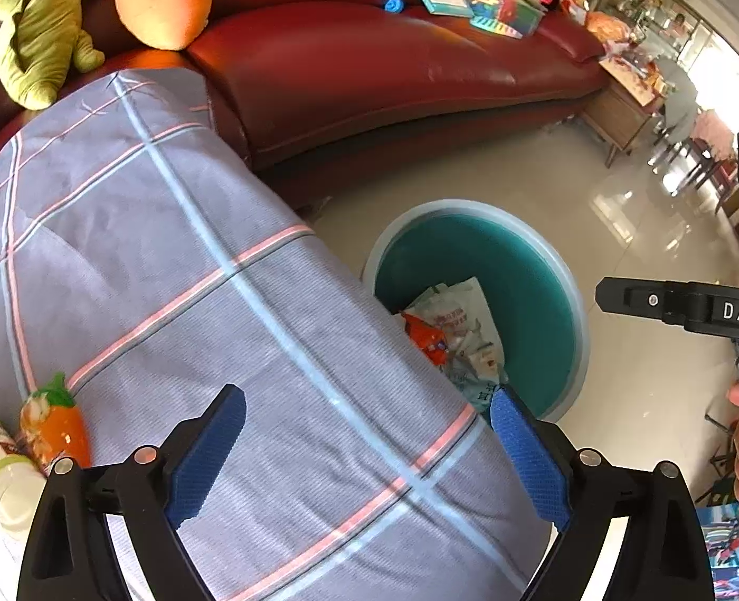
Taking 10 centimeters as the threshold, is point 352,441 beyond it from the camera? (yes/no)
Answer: yes
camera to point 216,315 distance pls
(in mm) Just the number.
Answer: 160
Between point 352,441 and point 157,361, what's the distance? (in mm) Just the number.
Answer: 109
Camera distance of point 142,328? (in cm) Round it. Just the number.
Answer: 15
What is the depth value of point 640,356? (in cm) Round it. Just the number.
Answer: 80
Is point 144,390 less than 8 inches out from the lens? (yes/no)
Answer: yes
